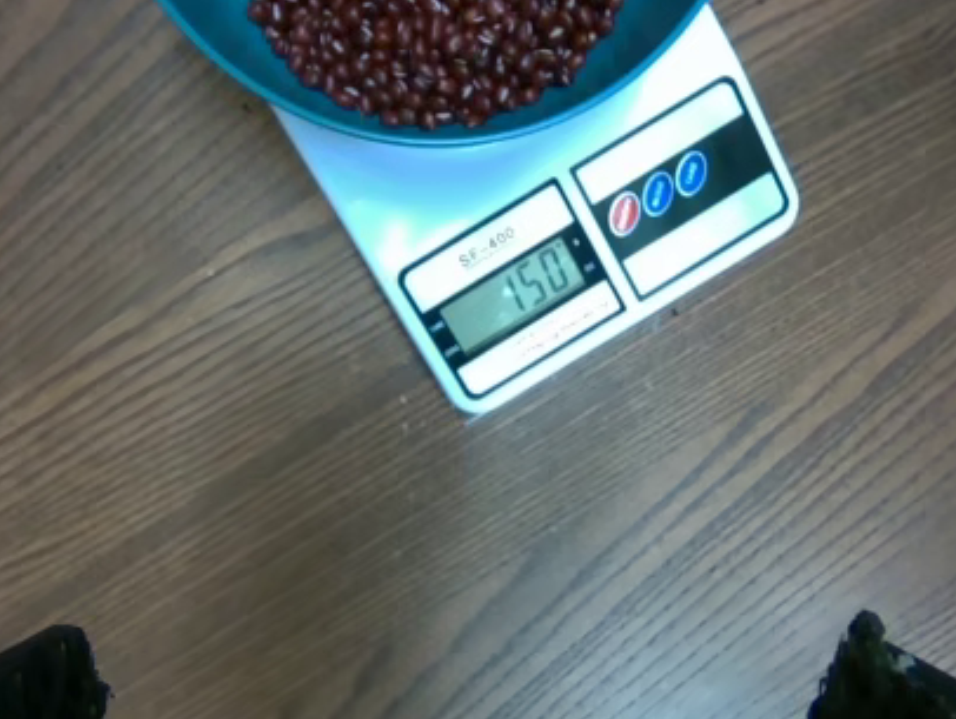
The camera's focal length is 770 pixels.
Determine the left-right offset of the scale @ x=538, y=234 from the fingertips. In inches, please. right by 0.9
How far is the display @ x=538, y=281 displaced sideways from the gripper fingers, in inches? right by 0.9
Please estimate how far the scale lies ahead of the gripper tips along its pointing axis. In inches, please. 8.2
How far ahead along the tool axis is the display @ x=538, y=281 from the TCP, in inches? 8.1
